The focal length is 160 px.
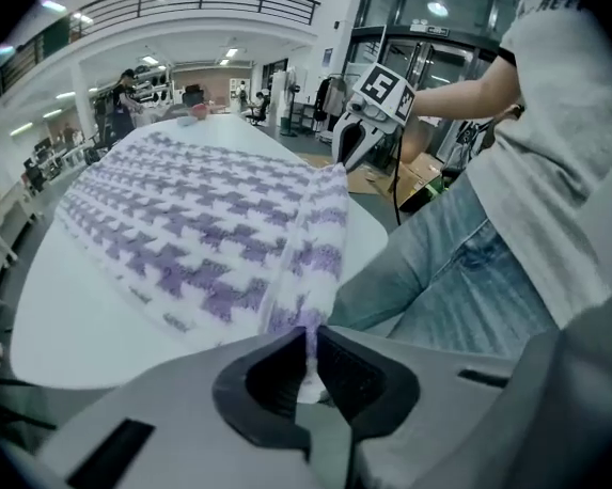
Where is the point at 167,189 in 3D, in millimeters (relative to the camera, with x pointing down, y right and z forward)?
(-87, -216, 201)

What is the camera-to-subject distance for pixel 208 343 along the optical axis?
112mm

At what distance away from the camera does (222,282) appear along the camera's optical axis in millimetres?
140

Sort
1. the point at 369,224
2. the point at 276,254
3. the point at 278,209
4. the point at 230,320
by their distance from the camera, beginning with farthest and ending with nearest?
the point at 369,224, the point at 278,209, the point at 276,254, the point at 230,320

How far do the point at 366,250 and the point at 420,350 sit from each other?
0.571 feet

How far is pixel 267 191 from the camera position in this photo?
23.9 centimetres

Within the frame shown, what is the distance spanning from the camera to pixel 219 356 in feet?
0.20

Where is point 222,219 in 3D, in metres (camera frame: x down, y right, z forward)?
(-0.031, -0.100, 0.182)

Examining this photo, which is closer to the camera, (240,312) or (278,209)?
(240,312)

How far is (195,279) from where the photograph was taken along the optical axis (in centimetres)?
13.7

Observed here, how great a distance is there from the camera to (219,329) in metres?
0.12

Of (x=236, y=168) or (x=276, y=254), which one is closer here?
(x=276, y=254)

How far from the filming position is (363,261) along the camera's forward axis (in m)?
0.21

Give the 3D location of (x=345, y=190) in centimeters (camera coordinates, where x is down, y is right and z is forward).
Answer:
(-7.5, 5.4, 21.4)

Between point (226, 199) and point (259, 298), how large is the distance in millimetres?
152

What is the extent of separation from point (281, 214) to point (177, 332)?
17.2 centimetres

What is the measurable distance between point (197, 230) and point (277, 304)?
0.12 meters

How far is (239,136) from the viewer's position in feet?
1.43

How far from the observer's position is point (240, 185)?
0.24 meters

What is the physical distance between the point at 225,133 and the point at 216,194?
39.1 centimetres

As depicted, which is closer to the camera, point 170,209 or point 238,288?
point 238,288

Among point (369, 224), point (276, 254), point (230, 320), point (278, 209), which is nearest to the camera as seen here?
point (230, 320)
